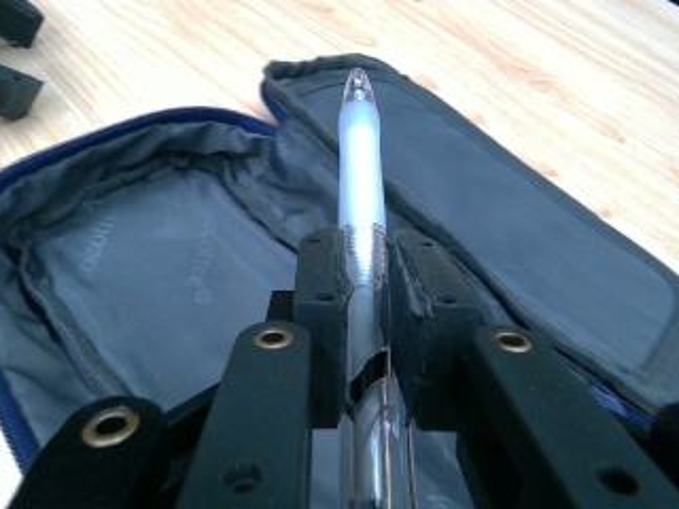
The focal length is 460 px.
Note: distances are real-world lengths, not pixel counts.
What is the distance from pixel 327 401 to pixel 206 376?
93 mm

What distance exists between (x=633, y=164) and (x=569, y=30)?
123 mm

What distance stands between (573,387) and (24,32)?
29.9 centimetres

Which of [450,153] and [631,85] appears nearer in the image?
[450,153]

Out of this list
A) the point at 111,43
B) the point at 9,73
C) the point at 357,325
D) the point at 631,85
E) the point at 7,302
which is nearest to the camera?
the point at 357,325

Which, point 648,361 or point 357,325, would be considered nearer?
point 357,325

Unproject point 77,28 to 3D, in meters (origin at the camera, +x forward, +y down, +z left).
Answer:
(0.260, -0.130, 0.151)

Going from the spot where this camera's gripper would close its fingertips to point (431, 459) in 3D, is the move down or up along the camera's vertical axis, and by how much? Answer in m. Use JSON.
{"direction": "down", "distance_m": 0.061}

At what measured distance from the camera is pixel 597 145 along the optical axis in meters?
0.263

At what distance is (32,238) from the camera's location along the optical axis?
17.3 centimetres

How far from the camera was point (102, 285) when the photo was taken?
17.0cm

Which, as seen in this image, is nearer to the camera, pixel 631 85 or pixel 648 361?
pixel 648 361

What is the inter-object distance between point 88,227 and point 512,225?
0.170 m

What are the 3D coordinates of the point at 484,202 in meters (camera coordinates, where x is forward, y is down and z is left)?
(0.193, -0.022, -0.060)

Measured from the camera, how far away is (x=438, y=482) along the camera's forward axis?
0.151 m

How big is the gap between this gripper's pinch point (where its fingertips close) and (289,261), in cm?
8.1

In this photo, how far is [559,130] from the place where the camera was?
26.6 centimetres

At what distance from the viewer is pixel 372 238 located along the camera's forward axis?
0.104m

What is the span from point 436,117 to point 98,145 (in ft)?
0.512

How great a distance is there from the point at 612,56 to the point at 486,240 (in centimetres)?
22.7

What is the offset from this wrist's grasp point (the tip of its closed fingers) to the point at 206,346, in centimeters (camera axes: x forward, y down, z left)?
(5.3, 2.7, 5.4)

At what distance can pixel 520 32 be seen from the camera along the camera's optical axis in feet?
1.029

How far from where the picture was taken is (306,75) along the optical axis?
22.5 cm

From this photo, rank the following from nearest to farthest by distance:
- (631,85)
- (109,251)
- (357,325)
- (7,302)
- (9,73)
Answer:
(357,325) → (7,302) → (109,251) → (9,73) → (631,85)

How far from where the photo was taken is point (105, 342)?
158 mm

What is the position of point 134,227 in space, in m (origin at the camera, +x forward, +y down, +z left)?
(0.186, -0.011, 0.084)

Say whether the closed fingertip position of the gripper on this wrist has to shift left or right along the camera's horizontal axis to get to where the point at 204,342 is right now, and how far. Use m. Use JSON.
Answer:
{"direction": "left", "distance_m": 0.055}
